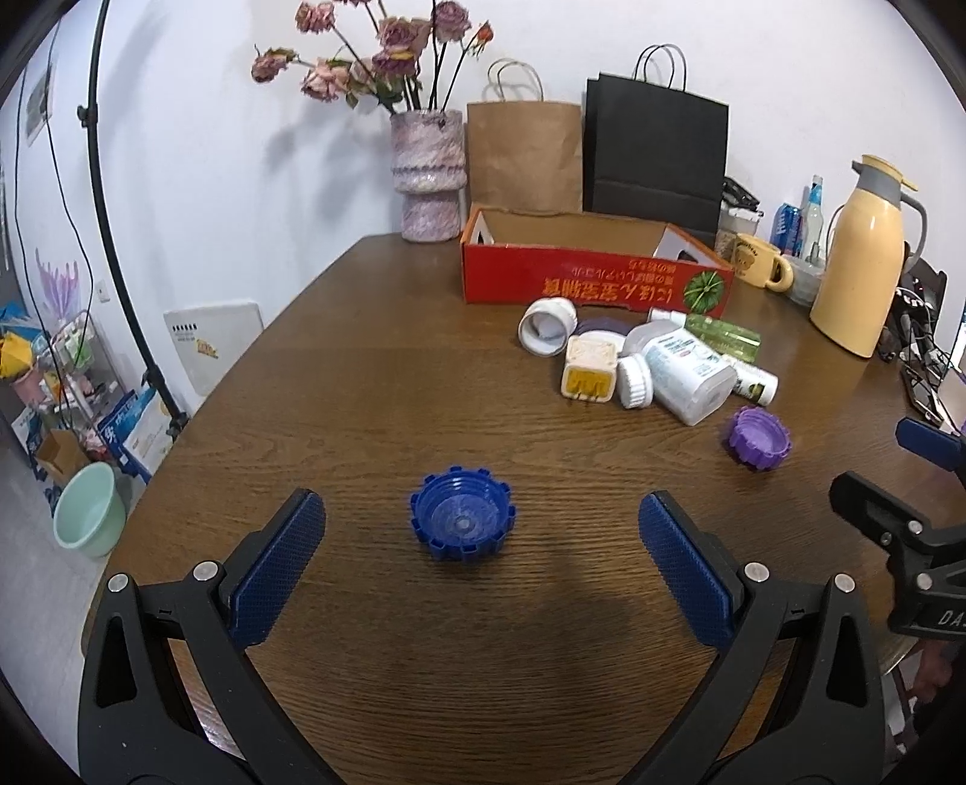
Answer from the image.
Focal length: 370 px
Q: What width must the gripper clear to close on the blue ridged cap?
A) 10 cm B) 5 cm
A: B)
Q: the blue ridged cap or the brown paper bag @ [524, 148] nearer to camera
A) the brown paper bag B) the blue ridged cap
A: B)
Q: Estimate the distance from the camera to the cardboard box @ [581, 257].
A) 36 cm B) 61 cm C) 22 cm
A: A)
Q: How far do you reckon the brown paper bag @ [524, 148] is from the cardboard box @ [581, 257]?
A) 17 cm B) 33 cm
A: B)
